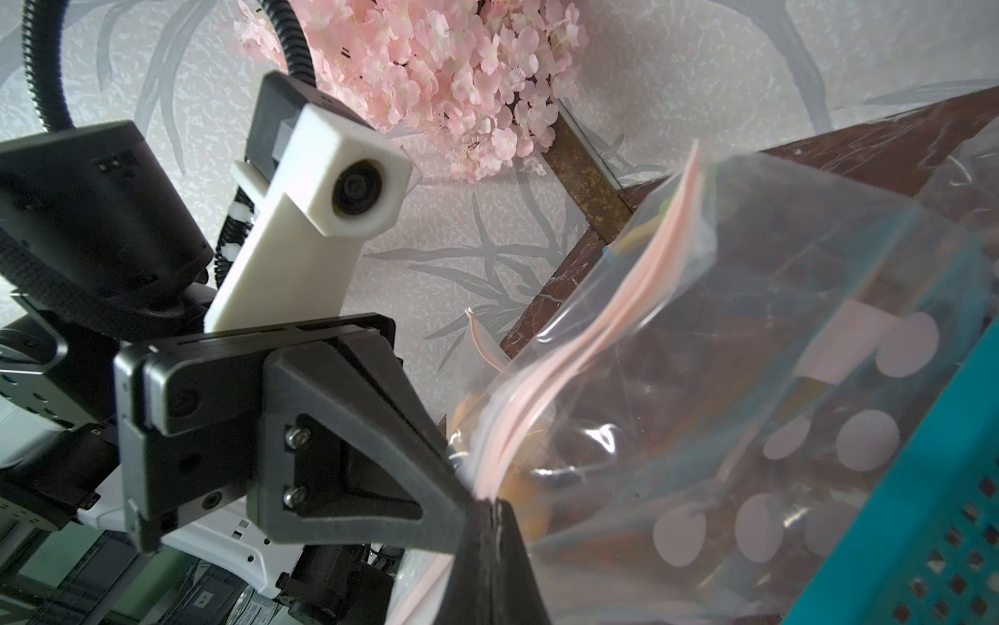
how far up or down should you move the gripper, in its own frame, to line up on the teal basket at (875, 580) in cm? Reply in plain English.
4.1cm down in the tool frame.

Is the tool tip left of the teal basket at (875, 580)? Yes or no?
Yes.

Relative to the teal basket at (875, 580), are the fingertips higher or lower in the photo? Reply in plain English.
In the photo, the fingertips appear higher than the teal basket at (875, 580).

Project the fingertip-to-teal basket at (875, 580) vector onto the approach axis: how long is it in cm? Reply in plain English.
Approximately 0.8cm.

